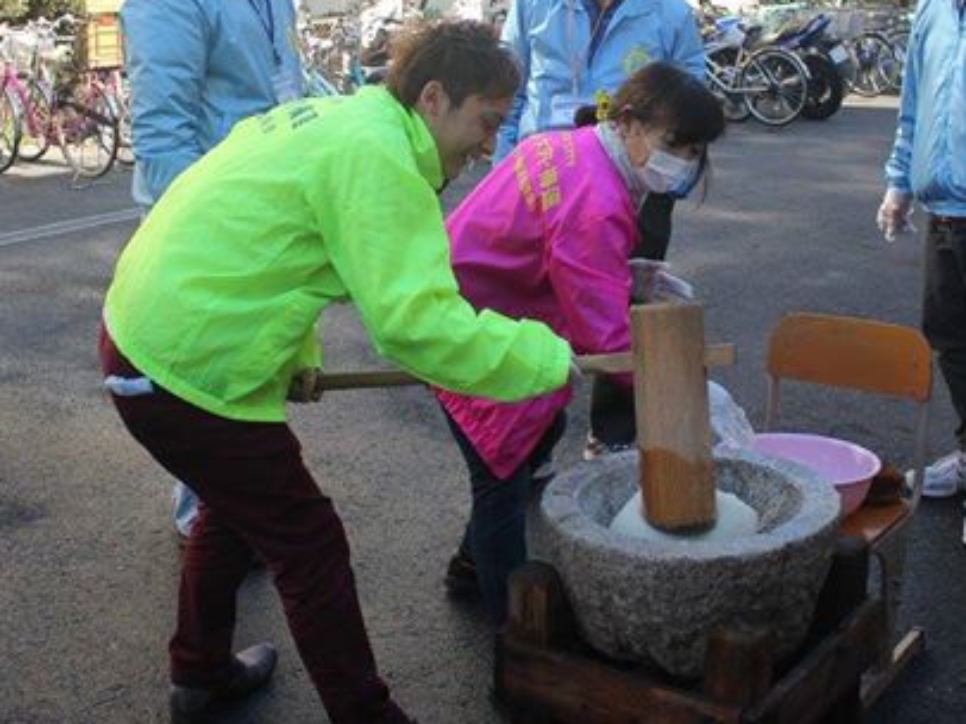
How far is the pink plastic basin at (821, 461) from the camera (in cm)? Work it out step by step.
Edge pixels: (754, 435), (857, 509)
True size ≈ 30.8 cm
Apparent size = √((857 - 754)² + (509 - 435)²) = 127 px
Focal length ≈ 1420 px
Distance from the camera = focal length · true size / apparent size = 1420 · 30.8 / 127 = 344.4 cm
